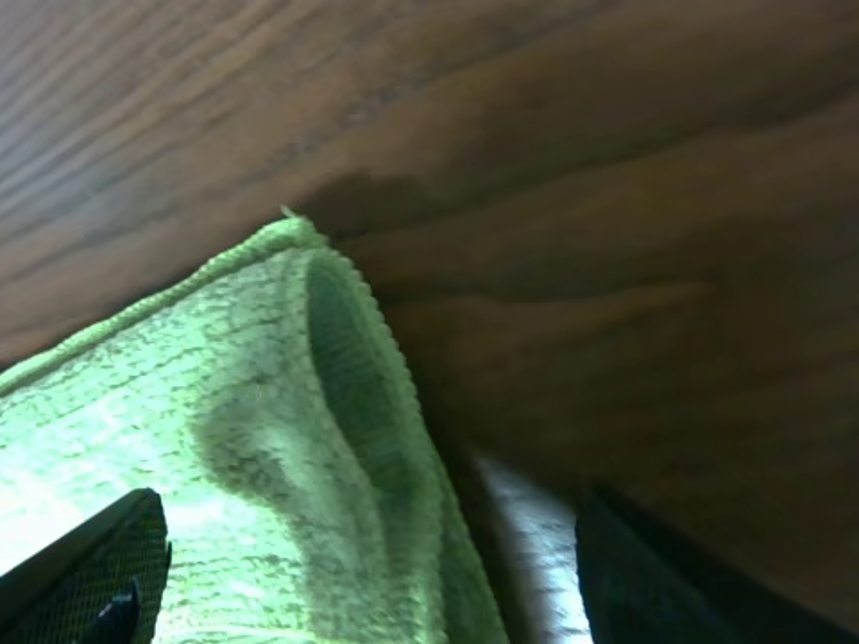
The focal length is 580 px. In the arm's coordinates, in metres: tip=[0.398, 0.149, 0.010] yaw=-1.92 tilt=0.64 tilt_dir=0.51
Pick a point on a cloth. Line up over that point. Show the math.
Cloth: pixel (229, 401)
Going straight down, the gripper lands at: (403, 506)
Offset right in the image ≈ -0.040 m
Offset up in the image ≈ 0.016 m
Image right, in the arm's axes = (cos(yaw), sin(yaw)) = (cos(-1.92), sin(-1.92)) = (-0.342, -0.940)
Image up, in the arm's axes = (-sin(yaw), cos(yaw)) = (0.940, -0.342)
Move = offset right * image right + offset up * image up = -0.040 * (-0.342, -0.940) + 0.016 * (0.940, -0.342) = (0.029, 0.032) m
Target = tip + move = (0.398, 0.149) + (0.029, 0.032) = (0.427, 0.181) m
Distance to move = sqrt(0.029^2 + 0.032^2) = 0.043 m
Lined up already (within 0.02 m)? 0.043 >= 0.02, so no
